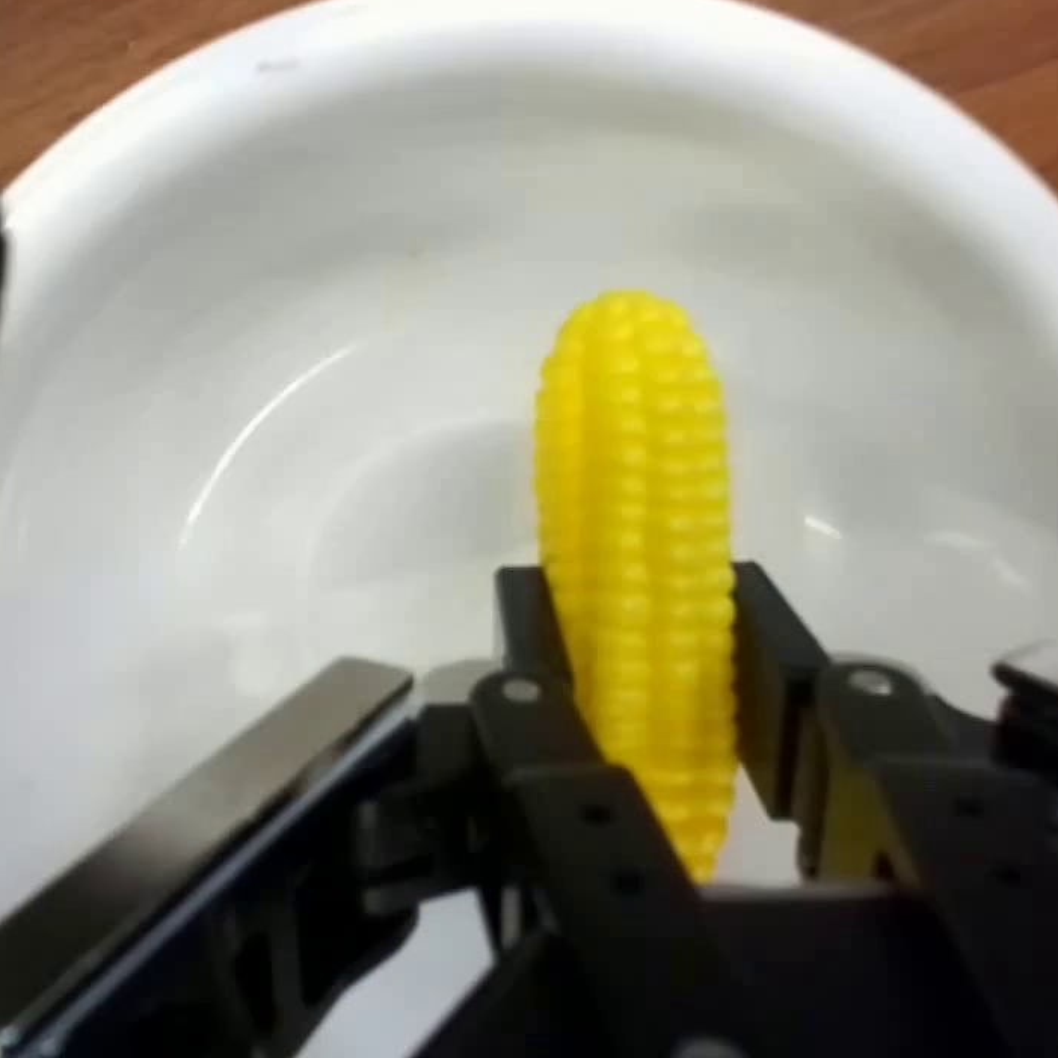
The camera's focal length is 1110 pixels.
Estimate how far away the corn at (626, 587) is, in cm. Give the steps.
Real size ≈ 2.5 cm
Edges: (550, 590), (732, 584)
Size in the image = √((732 - 550)² + (590 - 584)²) = 182 px
Depth = focal length · real size / size in the image = 1110 · 2.5 / 182 = 15.2 cm
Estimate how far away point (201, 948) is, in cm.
8.9
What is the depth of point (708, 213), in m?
0.194
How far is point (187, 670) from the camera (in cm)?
22.0
